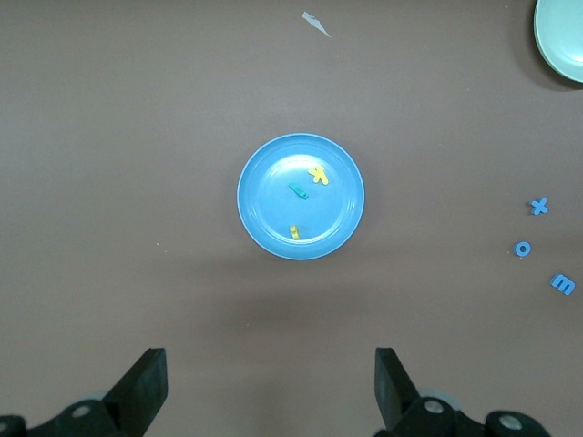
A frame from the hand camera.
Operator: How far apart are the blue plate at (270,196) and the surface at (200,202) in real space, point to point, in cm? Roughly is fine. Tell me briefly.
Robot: The Euclidean distance from the blue plate at (270,196) to the surface at (200,202) measures 11 centimetres.
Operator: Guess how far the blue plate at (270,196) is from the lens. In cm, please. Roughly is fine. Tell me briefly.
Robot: The camera sees the blue plate at (270,196) at a depth of 56 centimetres.
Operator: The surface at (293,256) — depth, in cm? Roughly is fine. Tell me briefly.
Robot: In camera coordinates, the surface at (293,256) has a depth of 56 centimetres.
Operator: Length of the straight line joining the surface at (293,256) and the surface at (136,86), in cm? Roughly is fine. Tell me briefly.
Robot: As the crow flies, the surface at (293,256) to the surface at (136,86) is 36 centimetres.
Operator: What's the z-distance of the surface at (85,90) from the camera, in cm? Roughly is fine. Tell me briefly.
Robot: The camera is separated from the surface at (85,90) by 55 centimetres.
